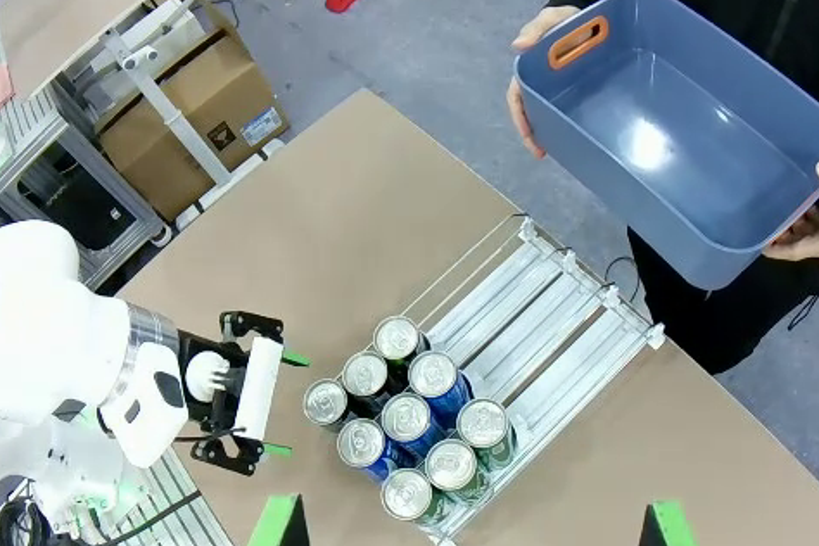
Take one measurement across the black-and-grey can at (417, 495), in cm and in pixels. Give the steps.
True size ≈ 4.8 cm
Edge pixels: (394, 517), (430, 484)
Size in pixels = √((430 - 394)² + (517 - 484)²) = 49 px
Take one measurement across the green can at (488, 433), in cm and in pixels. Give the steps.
True size ≈ 4.6 cm
Edge pixels: (470, 447), (508, 420)
Size in pixels = √((508 - 470)² + (447 - 420)²) = 47 px
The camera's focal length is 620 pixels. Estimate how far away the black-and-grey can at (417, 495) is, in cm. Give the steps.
Distance from the camera = focal length · true size / size in pixels = 620 · 4.8 / 49 = 60.7 cm
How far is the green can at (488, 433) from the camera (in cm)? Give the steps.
Distance from the camera = focal length · true size / size in pixels = 620 · 4.6 / 47 = 60.7 cm
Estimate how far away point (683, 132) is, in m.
0.589
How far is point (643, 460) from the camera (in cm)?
70.7
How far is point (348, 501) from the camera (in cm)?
75.1
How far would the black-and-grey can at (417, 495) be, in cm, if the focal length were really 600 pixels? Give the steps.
Distance from the camera = focal length · true size / size in pixels = 600 · 4.8 / 49 = 58.8 cm
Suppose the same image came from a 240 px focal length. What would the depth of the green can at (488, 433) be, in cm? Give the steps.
Distance from the camera = focal length · true size / size in pixels = 240 · 4.6 / 47 = 23.5 cm
